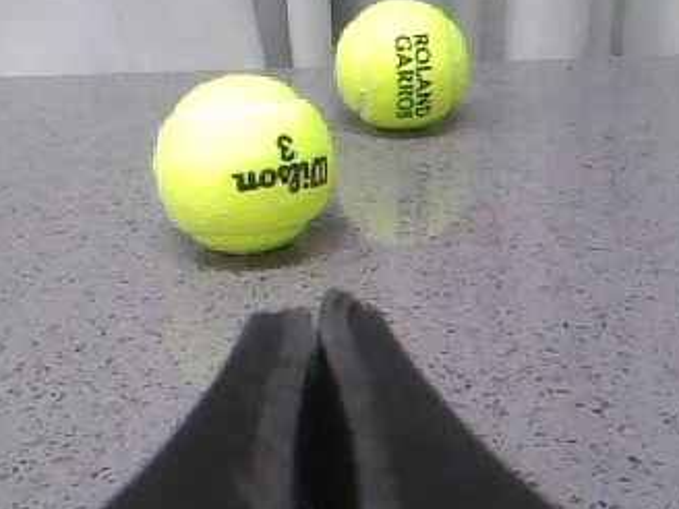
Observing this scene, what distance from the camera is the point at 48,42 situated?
2.129ft

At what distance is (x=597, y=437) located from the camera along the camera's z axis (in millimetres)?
286

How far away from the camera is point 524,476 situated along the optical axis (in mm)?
270

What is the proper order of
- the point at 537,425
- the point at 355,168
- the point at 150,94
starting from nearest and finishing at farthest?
the point at 537,425 < the point at 355,168 < the point at 150,94

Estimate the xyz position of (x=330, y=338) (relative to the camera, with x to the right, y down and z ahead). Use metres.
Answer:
(-0.001, 0.009, 0.109)

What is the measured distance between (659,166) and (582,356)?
18.0 centimetres

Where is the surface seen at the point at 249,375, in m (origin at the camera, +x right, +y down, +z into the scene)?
(-0.009, 0.012, 0.101)

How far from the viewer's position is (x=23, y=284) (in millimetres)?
380

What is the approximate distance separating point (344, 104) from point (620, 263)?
0.787 ft

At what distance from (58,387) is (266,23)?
0.399 metres

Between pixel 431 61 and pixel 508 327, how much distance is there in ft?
0.637

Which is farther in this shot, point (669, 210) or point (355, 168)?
point (355, 168)

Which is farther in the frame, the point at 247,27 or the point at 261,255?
the point at 247,27

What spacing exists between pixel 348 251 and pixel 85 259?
0.103m

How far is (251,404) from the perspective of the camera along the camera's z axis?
0.095m

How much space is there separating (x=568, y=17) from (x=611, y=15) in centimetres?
4.7

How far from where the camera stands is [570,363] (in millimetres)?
321

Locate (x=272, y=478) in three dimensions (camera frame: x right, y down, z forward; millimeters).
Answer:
(-5, 17, 82)

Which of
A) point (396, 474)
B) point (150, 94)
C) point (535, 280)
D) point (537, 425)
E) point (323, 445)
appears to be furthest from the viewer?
point (150, 94)

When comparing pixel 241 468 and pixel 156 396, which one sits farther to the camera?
pixel 156 396

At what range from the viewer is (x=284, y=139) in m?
0.364

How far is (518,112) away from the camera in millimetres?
556

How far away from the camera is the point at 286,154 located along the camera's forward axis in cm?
36.4
